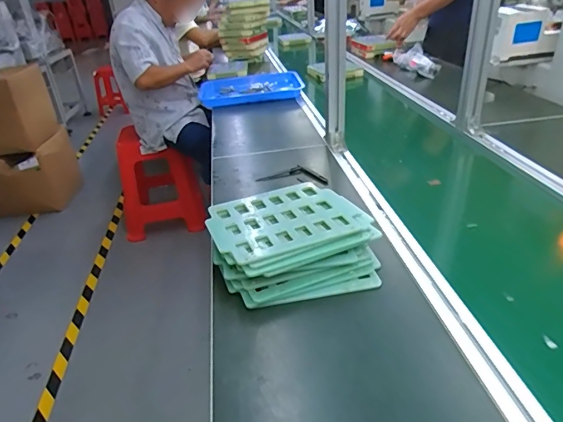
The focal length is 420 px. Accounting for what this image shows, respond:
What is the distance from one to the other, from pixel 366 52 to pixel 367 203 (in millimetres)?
1352

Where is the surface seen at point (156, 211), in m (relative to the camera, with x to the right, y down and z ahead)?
(-0.632, 0.003, 2.077)

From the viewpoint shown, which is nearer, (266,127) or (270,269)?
(270,269)

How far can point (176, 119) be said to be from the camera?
5.912ft

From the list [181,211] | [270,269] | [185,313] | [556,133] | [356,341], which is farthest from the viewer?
[181,211]

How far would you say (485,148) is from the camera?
1.07 meters

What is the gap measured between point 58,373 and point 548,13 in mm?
1949

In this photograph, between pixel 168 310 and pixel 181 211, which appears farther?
pixel 181 211

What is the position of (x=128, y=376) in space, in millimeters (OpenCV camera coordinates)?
(-510, 548, 1371)

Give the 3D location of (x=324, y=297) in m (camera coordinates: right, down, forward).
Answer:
(0.060, 0.123, 0.609)

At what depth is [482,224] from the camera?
64.22 inches

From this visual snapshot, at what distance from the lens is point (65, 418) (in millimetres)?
1244

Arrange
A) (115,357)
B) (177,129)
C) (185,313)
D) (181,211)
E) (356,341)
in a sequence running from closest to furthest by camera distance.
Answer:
(356,341) → (115,357) → (185,313) → (177,129) → (181,211)

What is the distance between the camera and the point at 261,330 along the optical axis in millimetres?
567

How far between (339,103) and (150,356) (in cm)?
105.7

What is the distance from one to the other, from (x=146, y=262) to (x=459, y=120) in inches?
57.28

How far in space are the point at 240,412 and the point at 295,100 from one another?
1.19 meters

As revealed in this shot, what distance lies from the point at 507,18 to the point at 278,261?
1183 millimetres

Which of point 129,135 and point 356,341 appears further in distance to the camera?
point 129,135

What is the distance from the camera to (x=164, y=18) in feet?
5.74

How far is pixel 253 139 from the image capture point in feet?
4.87

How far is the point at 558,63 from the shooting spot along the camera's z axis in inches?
52.38

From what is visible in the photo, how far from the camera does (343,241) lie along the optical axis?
2.090ft
